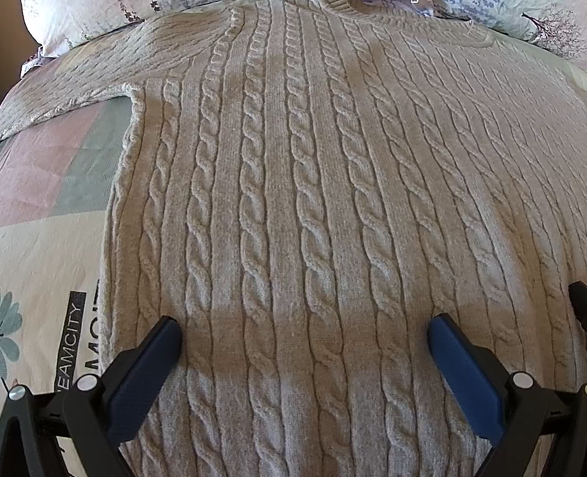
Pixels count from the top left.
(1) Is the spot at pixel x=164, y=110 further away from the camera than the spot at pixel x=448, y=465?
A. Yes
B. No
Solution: A.
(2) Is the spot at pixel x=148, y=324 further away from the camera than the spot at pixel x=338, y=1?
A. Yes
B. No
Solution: B.
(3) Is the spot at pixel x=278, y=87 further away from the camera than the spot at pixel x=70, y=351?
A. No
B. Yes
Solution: B.
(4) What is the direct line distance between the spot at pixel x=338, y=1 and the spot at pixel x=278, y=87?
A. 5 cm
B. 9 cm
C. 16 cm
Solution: C.
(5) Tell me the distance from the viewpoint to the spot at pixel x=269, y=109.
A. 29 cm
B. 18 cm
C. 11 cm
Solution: B.
